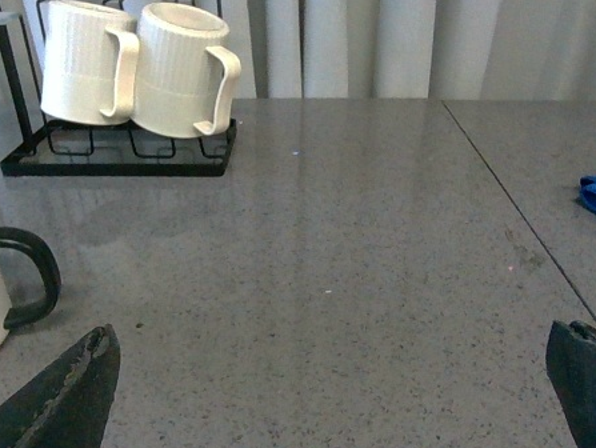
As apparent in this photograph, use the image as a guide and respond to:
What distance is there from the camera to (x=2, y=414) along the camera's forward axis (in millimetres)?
72

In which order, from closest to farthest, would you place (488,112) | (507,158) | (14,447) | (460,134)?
1. (14,447)
2. (507,158)
3. (460,134)
4. (488,112)

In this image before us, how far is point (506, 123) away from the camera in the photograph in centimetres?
65.5

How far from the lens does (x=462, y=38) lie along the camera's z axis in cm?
71.8

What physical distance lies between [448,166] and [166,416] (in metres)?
0.389

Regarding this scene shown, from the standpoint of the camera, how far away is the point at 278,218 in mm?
455

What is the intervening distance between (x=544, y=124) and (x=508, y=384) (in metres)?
0.448

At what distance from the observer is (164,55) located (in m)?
0.434

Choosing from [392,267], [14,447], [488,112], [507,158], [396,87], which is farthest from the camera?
[396,87]

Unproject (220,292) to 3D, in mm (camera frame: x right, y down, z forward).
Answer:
(-54, 47, 366)

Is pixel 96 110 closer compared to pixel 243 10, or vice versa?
pixel 96 110

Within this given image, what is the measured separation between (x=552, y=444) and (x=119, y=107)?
0.401 metres

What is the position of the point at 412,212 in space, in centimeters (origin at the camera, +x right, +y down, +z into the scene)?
(9.9, -1.0, 46.4)

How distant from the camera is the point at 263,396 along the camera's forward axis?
288 millimetres

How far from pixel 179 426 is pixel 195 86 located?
0.290 metres

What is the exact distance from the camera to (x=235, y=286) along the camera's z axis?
37.2 centimetres

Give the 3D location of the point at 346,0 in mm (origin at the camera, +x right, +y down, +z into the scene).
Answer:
(62, -290, 686)

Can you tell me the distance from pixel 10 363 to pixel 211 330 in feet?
0.392

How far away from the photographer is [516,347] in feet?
1.060

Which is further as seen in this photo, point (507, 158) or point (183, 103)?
point (507, 158)

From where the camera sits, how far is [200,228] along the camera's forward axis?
43.9 cm

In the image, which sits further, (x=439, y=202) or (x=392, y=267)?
(x=439, y=202)

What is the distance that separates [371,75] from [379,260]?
44.1 cm
